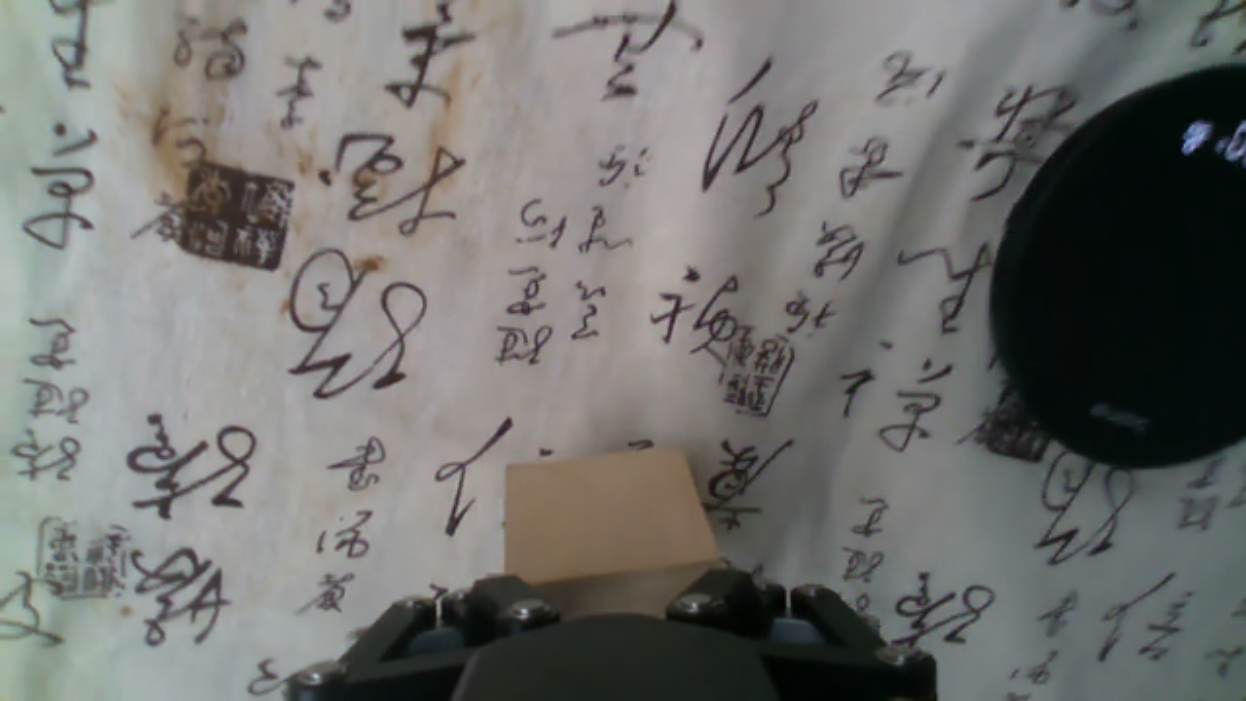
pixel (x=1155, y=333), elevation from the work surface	1.7 cm
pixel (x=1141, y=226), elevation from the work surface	1.7 cm
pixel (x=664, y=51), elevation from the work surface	0.0 cm
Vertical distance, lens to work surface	28.3 cm
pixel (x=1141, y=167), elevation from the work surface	1.7 cm
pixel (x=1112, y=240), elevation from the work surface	1.7 cm
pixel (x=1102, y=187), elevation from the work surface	1.7 cm
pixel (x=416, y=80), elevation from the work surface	0.0 cm
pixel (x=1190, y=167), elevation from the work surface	1.7 cm
